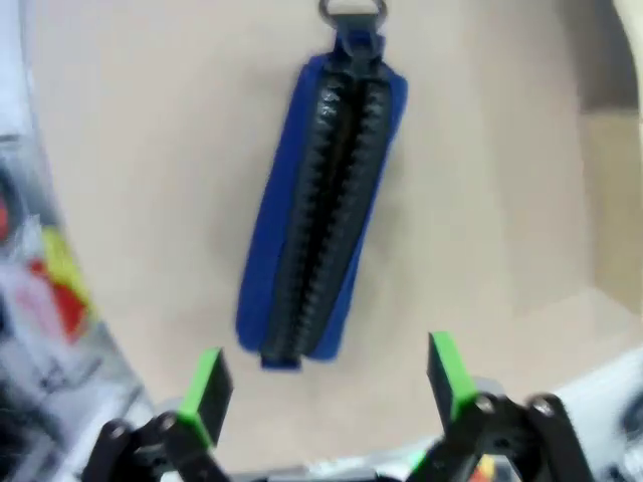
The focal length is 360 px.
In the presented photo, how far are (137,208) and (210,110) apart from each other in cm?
10.5

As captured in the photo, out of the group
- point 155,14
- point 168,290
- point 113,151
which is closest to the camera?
point 155,14

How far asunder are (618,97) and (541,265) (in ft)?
0.63

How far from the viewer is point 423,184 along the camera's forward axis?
0.921ft

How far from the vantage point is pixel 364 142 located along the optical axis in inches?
6.77

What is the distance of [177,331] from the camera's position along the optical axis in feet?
1.05

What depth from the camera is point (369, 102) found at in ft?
0.56

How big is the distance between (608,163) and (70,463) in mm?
1816

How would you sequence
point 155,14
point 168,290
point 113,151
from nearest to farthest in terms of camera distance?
point 155,14, point 113,151, point 168,290

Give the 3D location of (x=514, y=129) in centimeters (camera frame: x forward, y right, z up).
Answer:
(26.6, 15.9, 9.9)

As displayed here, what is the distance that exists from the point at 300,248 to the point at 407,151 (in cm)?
13.7

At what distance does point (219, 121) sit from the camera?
0.26 metres

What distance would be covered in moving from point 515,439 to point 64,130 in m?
0.38

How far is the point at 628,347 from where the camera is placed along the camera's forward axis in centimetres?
34.1

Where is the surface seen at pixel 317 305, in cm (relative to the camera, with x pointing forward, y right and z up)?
(19.6, -0.4, -3.2)

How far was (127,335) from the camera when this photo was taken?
321 millimetres

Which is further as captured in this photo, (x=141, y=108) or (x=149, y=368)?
(x=149, y=368)

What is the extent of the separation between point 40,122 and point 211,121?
181 mm

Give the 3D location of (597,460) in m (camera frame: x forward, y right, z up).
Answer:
(0.615, 0.692, -0.543)

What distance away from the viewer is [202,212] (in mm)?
285

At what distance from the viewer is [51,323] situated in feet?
3.50

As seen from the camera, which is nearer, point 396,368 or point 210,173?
point 210,173
